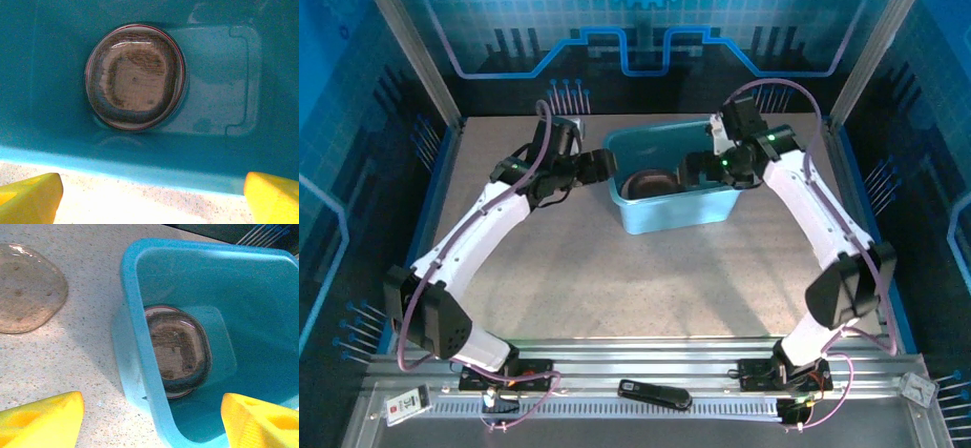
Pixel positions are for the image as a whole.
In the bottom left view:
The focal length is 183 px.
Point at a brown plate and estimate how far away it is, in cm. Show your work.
Position in the image: (179, 350)
Edges: (170, 307), (193, 389)
Span in the image = sqrt((193 - 170)^2 + (389 - 307)^2) = 85 px
True span ≈ 16.0 cm
Depth = focal length * true span / span in the image = 183 * 16.0 / 85 = 34.4 cm
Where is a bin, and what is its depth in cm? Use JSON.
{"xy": [140, 364], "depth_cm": 16.1}
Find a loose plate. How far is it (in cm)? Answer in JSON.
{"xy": [27, 288], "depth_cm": 30.4}
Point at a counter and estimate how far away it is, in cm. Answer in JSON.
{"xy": [93, 364], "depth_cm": 31.6}
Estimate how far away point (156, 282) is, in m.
0.27
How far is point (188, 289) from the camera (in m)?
0.33
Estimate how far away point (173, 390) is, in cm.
30.8
